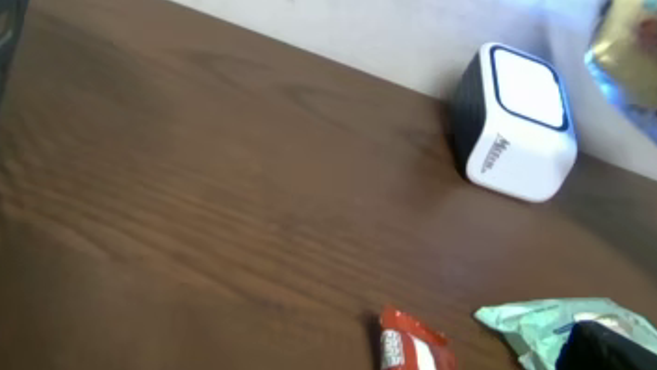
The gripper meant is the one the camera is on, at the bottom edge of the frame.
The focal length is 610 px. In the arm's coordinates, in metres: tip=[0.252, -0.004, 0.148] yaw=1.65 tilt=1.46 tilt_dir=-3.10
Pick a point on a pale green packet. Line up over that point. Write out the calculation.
Pale green packet: at (535, 324)
Spot straight below the gripper: below the picture
Gap right in the picture ≈ 0.224 m
Gap up in the picture ≈ 0.182 m
Picture right, in the arm's axes = (cos(yaw), sin(yaw)) = (cos(1.65), sin(1.65)) = (-0.079, 0.997)
Picture up, in the arm's axes = (-sin(yaw), cos(yaw)) = (-0.997, -0.079)
Move = gap right × picture right + gap up × picture up = 0.224 × (-0.079, 0.997) + 0.182 × (-0.997, -0.079) = (-0.199, 0.209) m
Goal = tip + move = (0.252, -0.004) + (-0.199, 0.209) = (0.053, 0.205) m
Distance to move = √((-0.199)² + 0.209²) = 0.289 m
Lined up before the move (within 0.02 m)? 0.289 ≥ 0.02, so no
